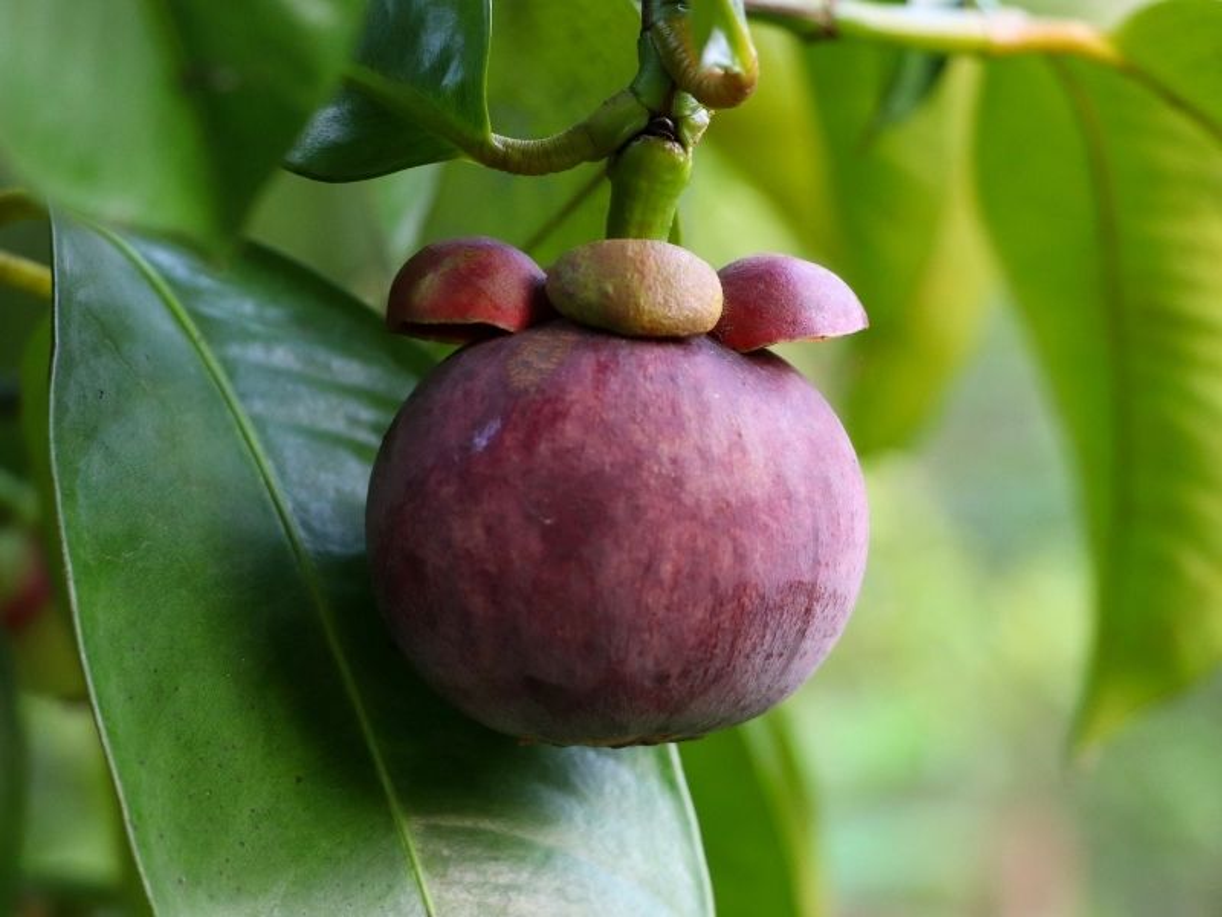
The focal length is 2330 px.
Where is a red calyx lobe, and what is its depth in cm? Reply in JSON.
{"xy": [466, 292], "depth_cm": 29.0}
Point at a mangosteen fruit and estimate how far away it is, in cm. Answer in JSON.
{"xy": [614, 529], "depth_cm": 27.1}
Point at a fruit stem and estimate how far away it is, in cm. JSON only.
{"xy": [648, 184], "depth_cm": 29.6}
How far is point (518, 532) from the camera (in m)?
0.272
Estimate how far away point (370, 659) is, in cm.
30.9
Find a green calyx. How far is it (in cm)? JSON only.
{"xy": [636, 289], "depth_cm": 28.4}
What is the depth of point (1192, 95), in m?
0.424
